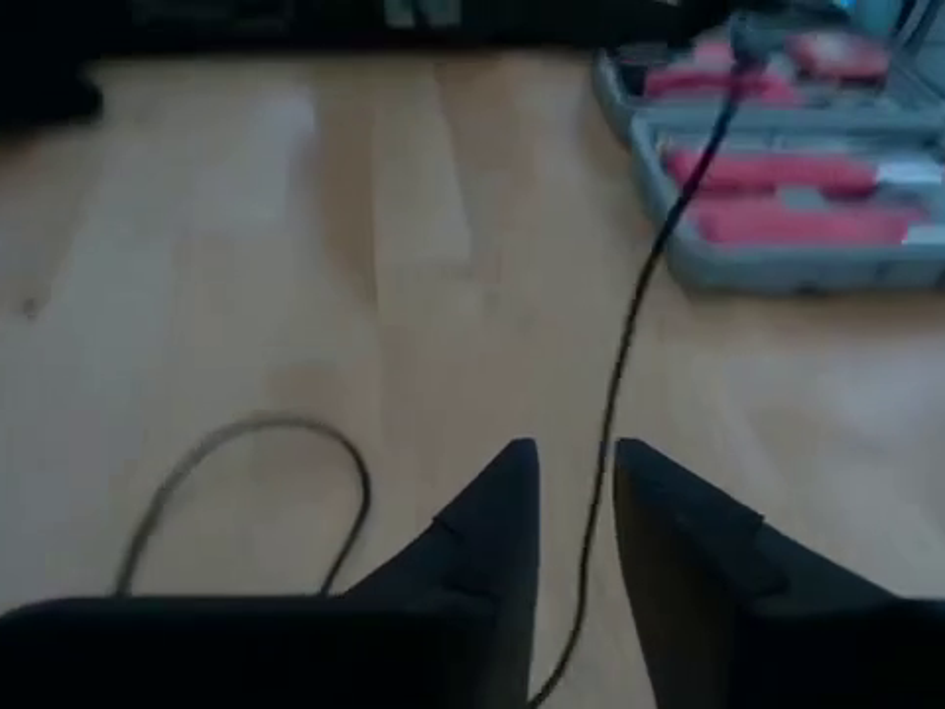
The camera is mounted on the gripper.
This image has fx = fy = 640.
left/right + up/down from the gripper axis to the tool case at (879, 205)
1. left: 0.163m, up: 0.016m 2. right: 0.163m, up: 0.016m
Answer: 2
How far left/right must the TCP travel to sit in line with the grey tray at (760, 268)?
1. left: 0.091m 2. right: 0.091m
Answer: 2
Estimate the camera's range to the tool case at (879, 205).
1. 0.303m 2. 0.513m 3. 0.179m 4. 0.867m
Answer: 1
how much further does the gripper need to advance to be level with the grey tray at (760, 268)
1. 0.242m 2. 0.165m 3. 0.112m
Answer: 2
